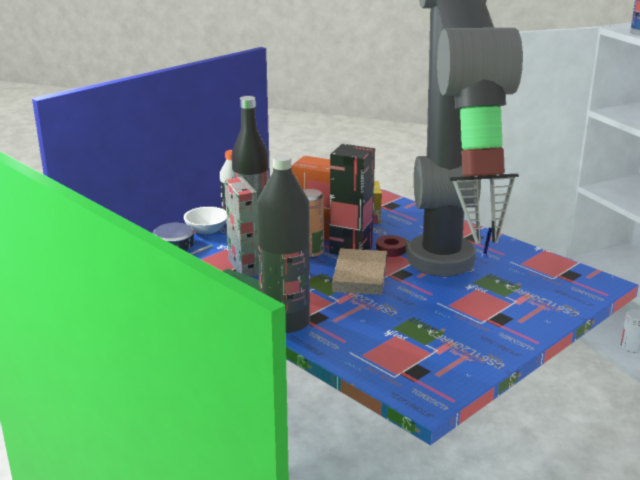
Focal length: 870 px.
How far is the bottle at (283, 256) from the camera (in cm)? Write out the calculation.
True size ≈ 31.7 cm
Edges: (281, 154), (286, 332)
Size in the image = sqrt((286 - 281)^2 + (332 - 154)^2) = 178 px
Depth = focal length * true size / size in the image = 870 * 31.7 / 178 = 154.9 cm
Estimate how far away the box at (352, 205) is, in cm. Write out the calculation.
True size ≈ 20.9 cm
Edges: (352, 145), (352, 248)
Size in the image = 248 - 145 = 103 px
Depth = focal length * true size / size in the image = 870 * 20.9 / 103 = 176.5 cm
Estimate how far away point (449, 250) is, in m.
1.72
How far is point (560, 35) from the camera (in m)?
2.44
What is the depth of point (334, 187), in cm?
173.3
